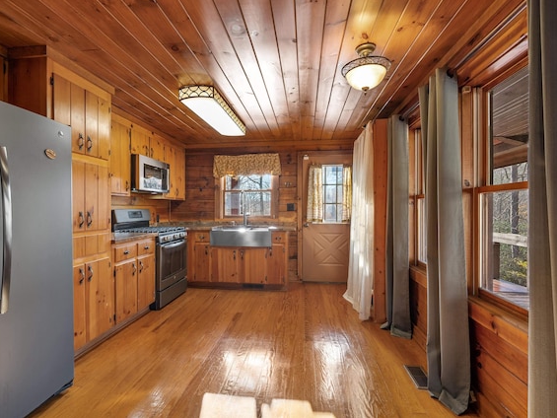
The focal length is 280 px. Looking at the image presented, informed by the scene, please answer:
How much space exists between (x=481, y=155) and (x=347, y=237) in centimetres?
284

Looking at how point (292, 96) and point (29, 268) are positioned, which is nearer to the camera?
point (29, 268)

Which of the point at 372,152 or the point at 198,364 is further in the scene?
the point at 372,152

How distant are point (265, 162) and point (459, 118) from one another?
3013mm

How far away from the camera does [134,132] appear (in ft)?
11.1

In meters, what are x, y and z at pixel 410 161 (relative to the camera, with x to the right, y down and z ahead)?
(1.31, -0.48, 2.88)

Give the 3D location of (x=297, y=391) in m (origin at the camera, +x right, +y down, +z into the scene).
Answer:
(0.12, 1.18, 1.83)

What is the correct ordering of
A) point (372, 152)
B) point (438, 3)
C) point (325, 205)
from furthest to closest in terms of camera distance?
point (325, 205)
point (372, 152)
point (438, 3)

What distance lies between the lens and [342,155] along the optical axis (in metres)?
4.56

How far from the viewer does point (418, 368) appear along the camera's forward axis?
2140mm

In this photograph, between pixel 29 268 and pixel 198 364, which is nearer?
pixel 29 268

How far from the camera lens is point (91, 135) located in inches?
89.8

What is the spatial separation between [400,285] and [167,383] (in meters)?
2.13

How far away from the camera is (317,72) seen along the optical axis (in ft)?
7.15

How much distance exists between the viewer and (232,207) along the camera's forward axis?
4.76 meters

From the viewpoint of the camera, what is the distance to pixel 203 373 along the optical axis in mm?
2013

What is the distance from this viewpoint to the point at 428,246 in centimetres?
196

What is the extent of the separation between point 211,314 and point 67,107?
2.37 metres

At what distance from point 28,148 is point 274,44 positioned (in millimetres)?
1550

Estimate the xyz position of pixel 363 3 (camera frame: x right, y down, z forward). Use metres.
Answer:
(0.43, -1.04, 1.45)

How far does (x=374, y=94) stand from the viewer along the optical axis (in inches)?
105

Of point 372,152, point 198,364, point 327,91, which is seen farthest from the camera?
point 372,152

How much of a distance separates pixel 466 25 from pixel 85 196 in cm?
284
